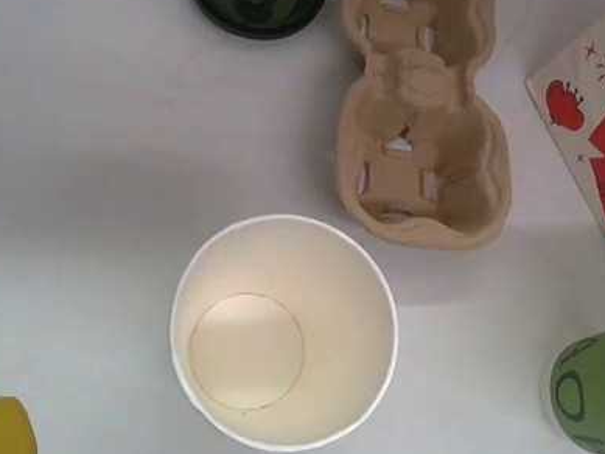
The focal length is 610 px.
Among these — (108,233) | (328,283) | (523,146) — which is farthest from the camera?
(523,146)

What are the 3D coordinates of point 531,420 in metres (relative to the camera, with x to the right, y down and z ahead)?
(0.134, 0.114, 0.358)

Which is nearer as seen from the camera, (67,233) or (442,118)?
(67,233)

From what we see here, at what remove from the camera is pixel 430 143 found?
1.272 feet

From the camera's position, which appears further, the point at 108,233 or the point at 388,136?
the point at 388,136

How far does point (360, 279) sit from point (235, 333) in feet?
0.327

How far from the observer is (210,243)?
0.230 meters

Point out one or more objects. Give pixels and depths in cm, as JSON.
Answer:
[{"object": "lidless cup", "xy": [283, 331], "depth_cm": 33.3}]

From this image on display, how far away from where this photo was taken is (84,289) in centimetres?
32.2

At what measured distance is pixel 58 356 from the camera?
0.310m

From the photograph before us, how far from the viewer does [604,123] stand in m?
0.368

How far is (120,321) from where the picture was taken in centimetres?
32.2

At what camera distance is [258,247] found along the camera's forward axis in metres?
0.265

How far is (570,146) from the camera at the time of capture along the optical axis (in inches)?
15.95

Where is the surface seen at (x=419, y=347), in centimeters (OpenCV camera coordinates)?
(6.8, 6.9, 35.5)

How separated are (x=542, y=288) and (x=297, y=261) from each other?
0.188 m

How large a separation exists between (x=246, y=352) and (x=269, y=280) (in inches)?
1.66

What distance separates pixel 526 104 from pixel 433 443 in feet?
0.781
